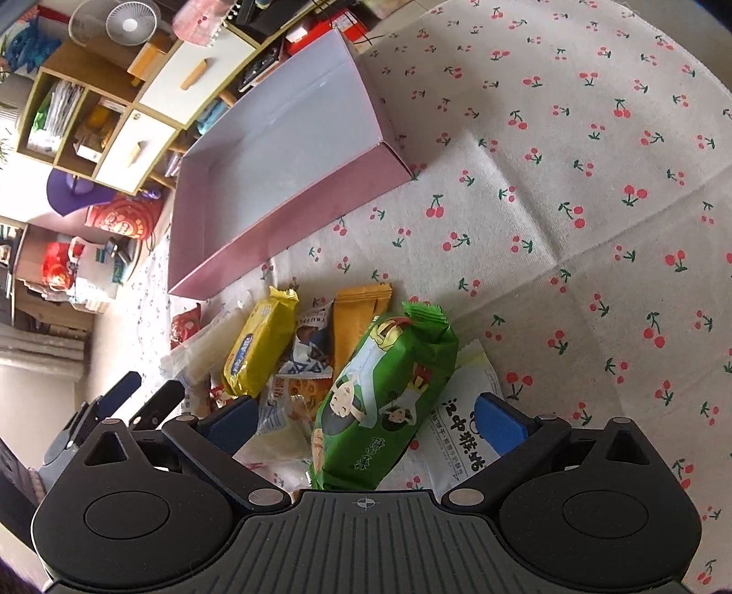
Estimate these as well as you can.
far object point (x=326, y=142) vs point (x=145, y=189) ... point (x=145, y=189)
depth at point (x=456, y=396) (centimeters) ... 17
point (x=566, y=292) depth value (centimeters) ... 16
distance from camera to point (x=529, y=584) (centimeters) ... 3
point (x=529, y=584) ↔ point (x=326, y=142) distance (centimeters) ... 32
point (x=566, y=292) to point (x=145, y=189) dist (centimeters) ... 150
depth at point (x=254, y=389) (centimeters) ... 21
